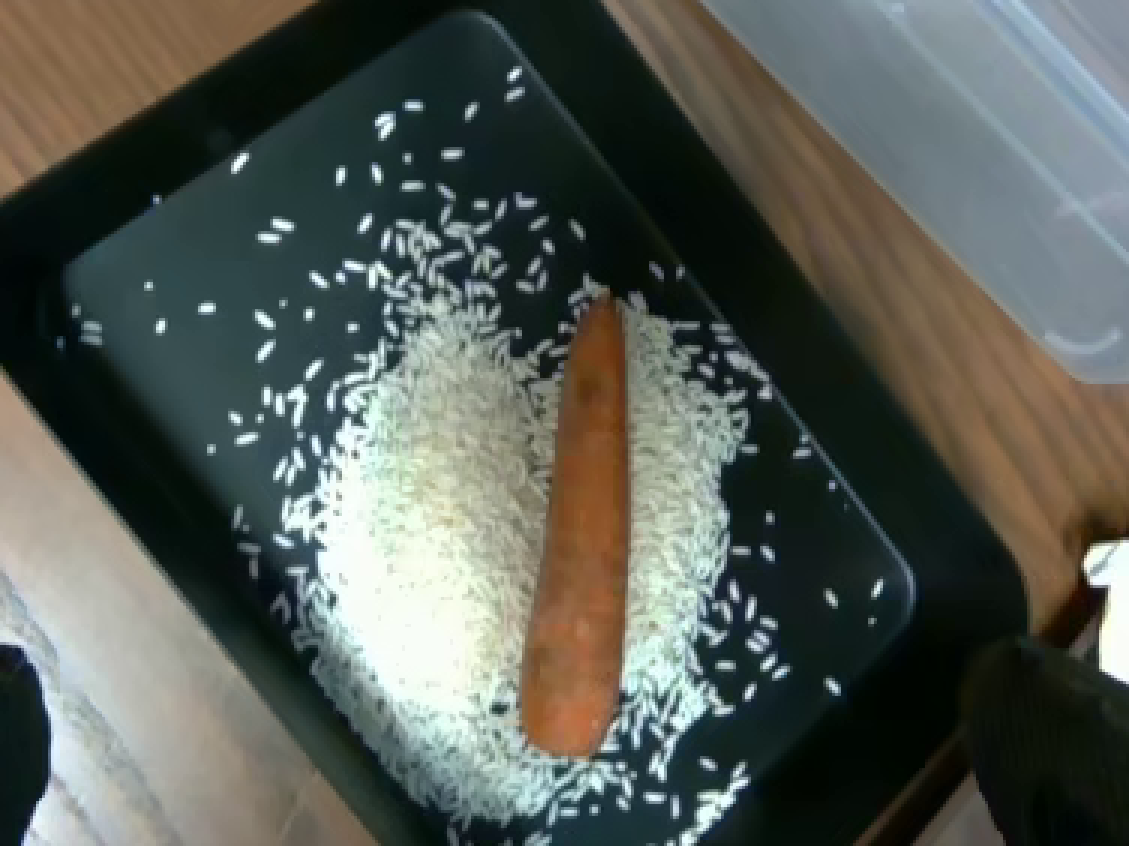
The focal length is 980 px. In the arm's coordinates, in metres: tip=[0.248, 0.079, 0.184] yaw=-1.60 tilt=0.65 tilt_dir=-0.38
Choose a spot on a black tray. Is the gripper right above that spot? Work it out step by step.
Black tray: pixel (475, 7)
Spot straight below the gripper: (326, 560)
Error right in the image: about 0.040 m
Error up in the image: about 0.170 m
Image right, in the arm's axes = (cos(yaw), sin(yaw)) = (cos(-1.60), sin(-1.60)) = (-0.029, -1.000)
Image up, in the arm's axes = (-sin(yaw), cos(yaw)) = (1.000, -0.029)
Move = error right * image right + error up * image up = 0.040 * (-0.029, -1.000) + 0.170 * (1.000, -0.029) = (0.169, -0.045) m
New position = tip + move = (0.248, 0.079) + (0.169, -0.045) = (0.417, 0.034) m
Length of the move = sqrt(0.169^2 + (-0.045)^2) = 0.175 m
Lined up (within 0.02 m)? 0.175 >= 0.02, so no
